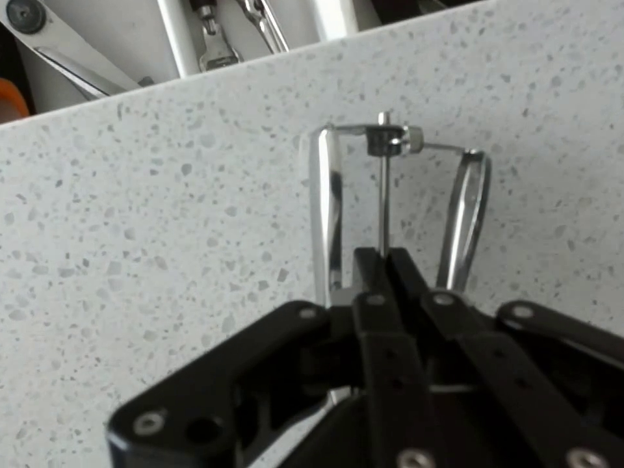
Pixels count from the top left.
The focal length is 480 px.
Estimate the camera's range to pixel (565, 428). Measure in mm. ~77 mm
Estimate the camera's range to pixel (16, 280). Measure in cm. ~16.3 cm
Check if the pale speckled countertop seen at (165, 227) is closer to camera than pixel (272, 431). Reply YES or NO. NO
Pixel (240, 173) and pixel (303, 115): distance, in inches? ~1.2 in
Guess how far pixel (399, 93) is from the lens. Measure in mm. ~173 mm
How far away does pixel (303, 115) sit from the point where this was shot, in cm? ~16.9 cm
